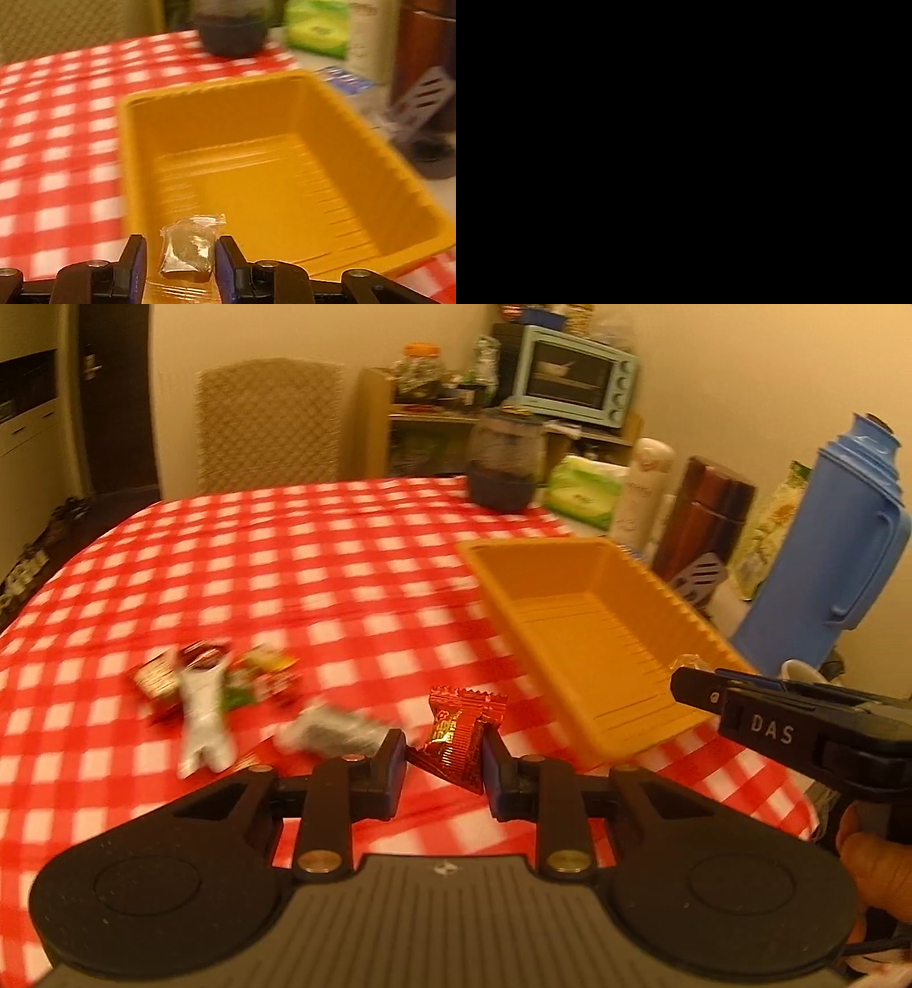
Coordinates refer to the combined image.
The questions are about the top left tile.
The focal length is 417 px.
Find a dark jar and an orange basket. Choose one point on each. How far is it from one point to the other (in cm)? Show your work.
Dark jar: at (229, 5), depth ≈ 59.8 cm
Orange basket: at (264, 162), depth ≈ 41.6 cm
Gap in the image plane ≈ 22.7 cm
Depth gap = 59.8 - 41.6 = 18.2 cm
Straight-line distance = sqrt(gap in the image plane^2 + depth gap^2) = sqrt(22.7^2 + 18.2^2) = 29.1 cm
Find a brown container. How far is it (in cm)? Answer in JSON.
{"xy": [440, 28], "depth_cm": 37.5}
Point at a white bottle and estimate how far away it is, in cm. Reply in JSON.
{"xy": [374, 12], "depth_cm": 48.0}
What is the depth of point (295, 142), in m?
0.436
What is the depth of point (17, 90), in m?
0.622
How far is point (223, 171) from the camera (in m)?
0.411
